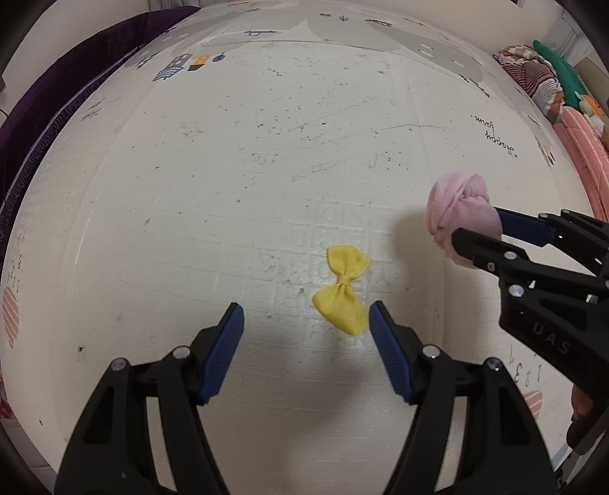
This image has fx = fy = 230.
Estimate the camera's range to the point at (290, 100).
10.1 inches
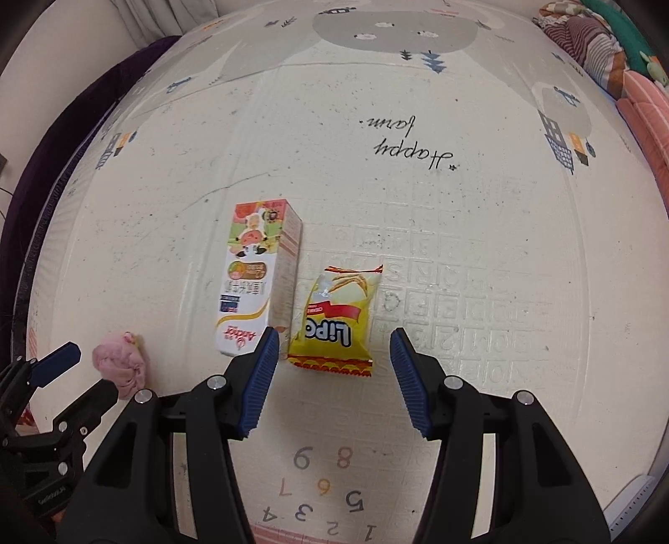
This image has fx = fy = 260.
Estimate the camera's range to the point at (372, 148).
9.6 inches
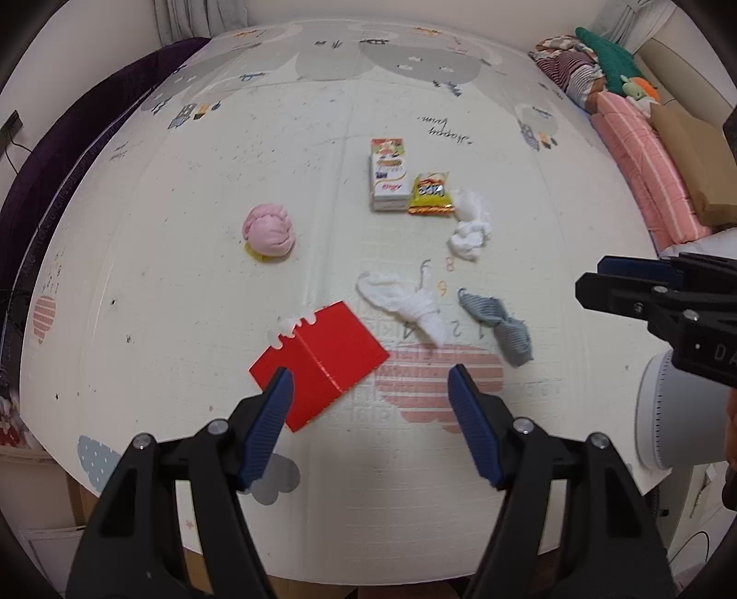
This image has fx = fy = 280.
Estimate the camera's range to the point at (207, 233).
14.3 inches
